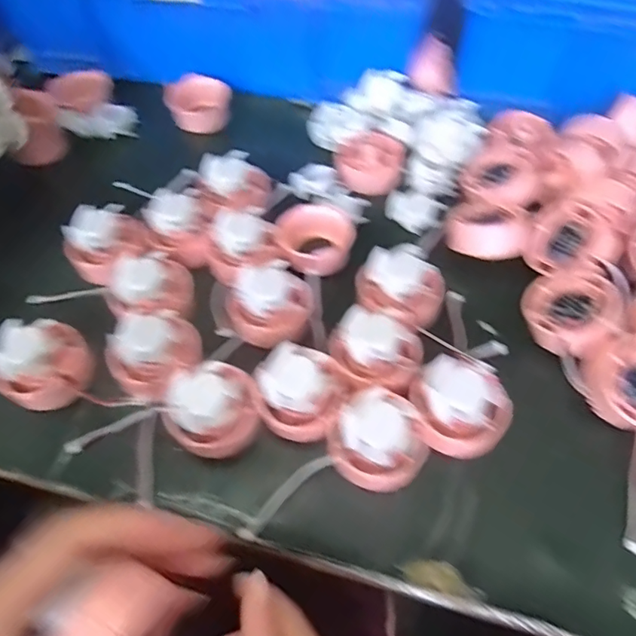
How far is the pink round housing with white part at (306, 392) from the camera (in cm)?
32.1
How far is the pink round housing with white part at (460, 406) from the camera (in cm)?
32.2
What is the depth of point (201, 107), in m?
0.49
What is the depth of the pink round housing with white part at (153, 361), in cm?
33.6
